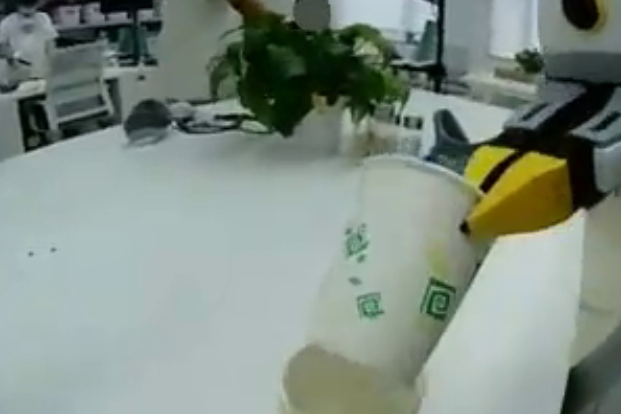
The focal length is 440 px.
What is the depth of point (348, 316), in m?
0.173
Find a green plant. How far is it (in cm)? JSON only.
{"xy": [287, 70], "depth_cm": 73.7}
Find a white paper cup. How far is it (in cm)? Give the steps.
Location: (404, 262)
Endpoints: (370, 363), (437, 168)
Apparent span = sqrt((437 - 370)^2 + (363 - 168)^2) = 206 px
Actual span: about 8.1 cm
Depth = focal length * actual span / apparent span = 440 * 8.1 / 206 = 17.3 cm
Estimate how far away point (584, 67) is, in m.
0.180
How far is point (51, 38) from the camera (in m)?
3.152
